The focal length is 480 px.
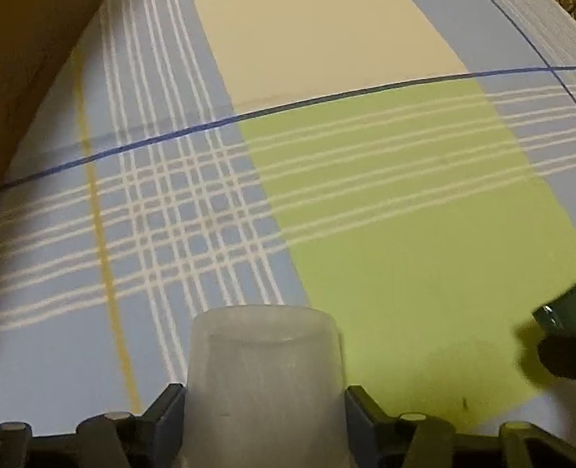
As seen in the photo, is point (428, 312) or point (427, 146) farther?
point (427, 146)

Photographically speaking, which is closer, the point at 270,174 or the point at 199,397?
the point at 199,397

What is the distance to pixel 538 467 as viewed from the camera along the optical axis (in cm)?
7.7

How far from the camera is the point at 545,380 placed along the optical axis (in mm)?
181

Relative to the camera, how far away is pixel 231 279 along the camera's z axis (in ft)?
0.634

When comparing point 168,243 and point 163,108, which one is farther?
point 163,108

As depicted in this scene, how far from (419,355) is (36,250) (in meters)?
0.169

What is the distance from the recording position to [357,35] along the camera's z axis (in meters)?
0.278

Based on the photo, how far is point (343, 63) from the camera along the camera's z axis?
26.4 centimetres

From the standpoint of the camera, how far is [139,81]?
24.4cm

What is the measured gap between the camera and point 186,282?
19.1cm

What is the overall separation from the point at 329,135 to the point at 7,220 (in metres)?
0.161

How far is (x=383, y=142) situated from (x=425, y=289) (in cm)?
8.0

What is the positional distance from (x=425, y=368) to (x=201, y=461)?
9.8 centimetres

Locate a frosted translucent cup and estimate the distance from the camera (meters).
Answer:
[264,383], 0.134 meters

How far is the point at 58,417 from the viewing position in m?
0.158

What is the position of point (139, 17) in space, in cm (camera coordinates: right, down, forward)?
(-9.2, -13.9, 27.4)

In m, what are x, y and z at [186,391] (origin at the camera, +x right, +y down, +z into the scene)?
(-0.031, 0.048, 0.139)
